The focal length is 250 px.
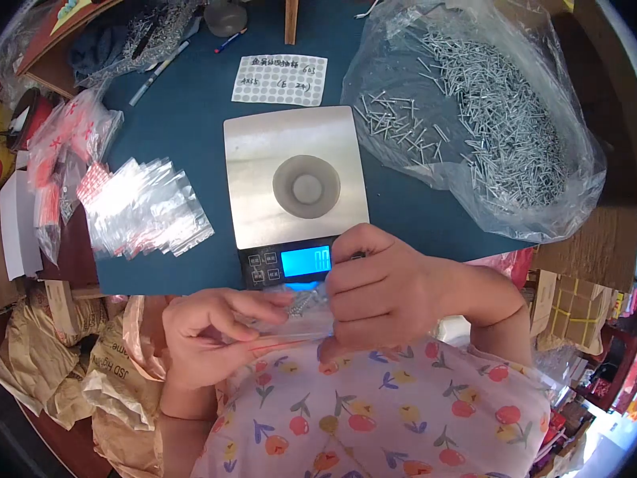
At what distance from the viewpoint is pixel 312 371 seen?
0.809ft

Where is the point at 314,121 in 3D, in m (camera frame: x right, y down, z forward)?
(-0.004, -0.141, 0.271)

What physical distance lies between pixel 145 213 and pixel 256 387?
26.9cm

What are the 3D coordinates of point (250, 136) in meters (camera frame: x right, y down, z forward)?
(-0.079, -0.120, 0.263)

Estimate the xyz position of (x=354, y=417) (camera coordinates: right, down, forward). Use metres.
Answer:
(0.035, 0.175, 0.191)

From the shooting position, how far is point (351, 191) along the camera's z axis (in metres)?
0.28

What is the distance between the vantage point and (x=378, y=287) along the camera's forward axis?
13.6cm

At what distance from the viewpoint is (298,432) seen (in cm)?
18.1

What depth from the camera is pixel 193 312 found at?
0.14 m

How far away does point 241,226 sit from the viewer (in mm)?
272

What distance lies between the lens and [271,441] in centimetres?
16.6

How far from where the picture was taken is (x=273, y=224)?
277 mm

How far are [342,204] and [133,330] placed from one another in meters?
0.44

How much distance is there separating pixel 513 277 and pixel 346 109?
2.064 feet

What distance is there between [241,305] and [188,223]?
191mm

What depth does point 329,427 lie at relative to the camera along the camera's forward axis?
0.617 ft

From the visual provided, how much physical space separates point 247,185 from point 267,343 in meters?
0.18
